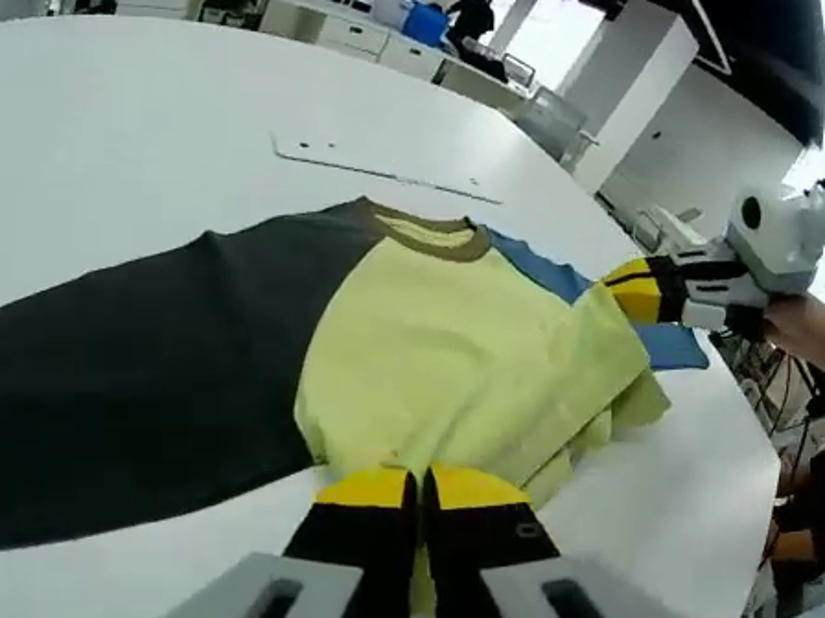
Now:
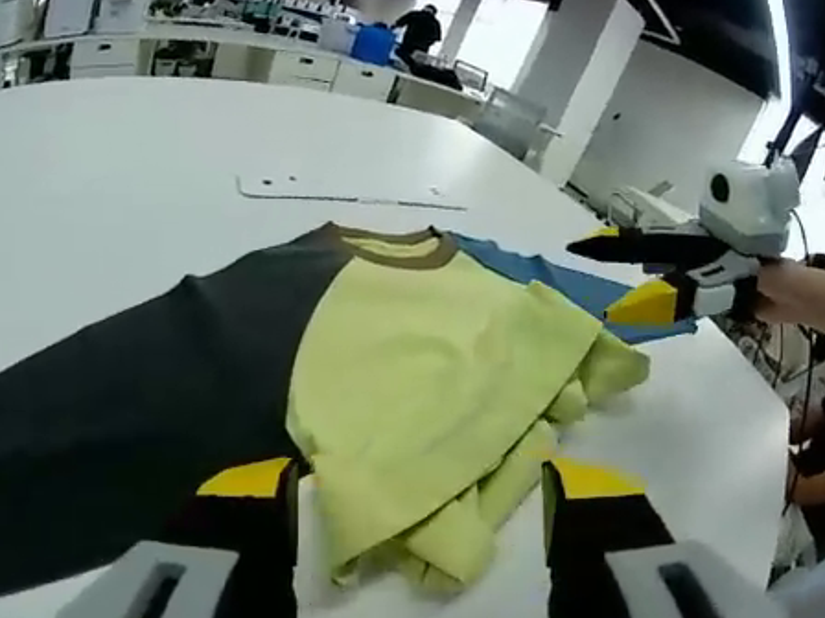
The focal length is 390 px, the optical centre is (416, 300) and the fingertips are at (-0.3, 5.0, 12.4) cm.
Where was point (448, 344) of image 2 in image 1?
[472, 345]
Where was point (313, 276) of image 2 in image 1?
[341, 252]
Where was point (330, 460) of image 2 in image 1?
[336, 452]
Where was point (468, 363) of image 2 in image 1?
[492, 368]
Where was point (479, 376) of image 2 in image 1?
[503, 384]
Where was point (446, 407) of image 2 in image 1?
[465, 412]
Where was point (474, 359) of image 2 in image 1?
[498, 365]
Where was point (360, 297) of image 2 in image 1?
[386, 280]
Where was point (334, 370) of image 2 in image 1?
[350, 356]
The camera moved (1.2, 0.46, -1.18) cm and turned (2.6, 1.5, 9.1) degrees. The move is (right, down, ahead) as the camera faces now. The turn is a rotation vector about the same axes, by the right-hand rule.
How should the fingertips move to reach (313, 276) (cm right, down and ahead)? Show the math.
Match in image 1: (341, 252)
Lens distortion: too large to triangulate
Depth by eye ≈ 26.8 cm
Right of the camera = (x - centre x) · depth / focal length = (313 - 416) · 26.8 / 390 = -7.1 cm
Down from the camera = (y - centre y) · depth / focal length = (276 - 300) · 26.8 / 390 = -1.6 cm
Offset = (right, down, depth) - fingertips = (-7.1, -1.6, 26.8) - (-0.3, 5.0, 12.4) = (-6.8, -6.6, 14.4) cm
Is that point where the fingertips would close? no
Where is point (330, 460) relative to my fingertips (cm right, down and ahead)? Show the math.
Match in image 1: (336, 452)
Lens distortion: small
Corrected for the turn = (336, 452) rotated by (-2.6, -1.5, -9.1) degrees = (351, 485)
Shift in y = 485 - 460 = 25 px
Pixels from centre = 485 - 300 = 185 px
Depth = (focal length · move down - pixels from centre · move ahead) / shift = (390 · 0.46 - 185 · (-1.18)) / 25 = (179.4 - (-218.3)) / 25 = 397.7 / 25 = 15.9 cm
Right of the camera ≈ -3.8 cm
Down from the camera ≈ 7.1 cm
Offset = (right, down, depth) - fingertips = (-3.8, 7.1, 15.9) - (-0.3, 5.0, 12.4) = (-3.5, 2.1, 3.5) cm
Is that point where the fingertips would close? no
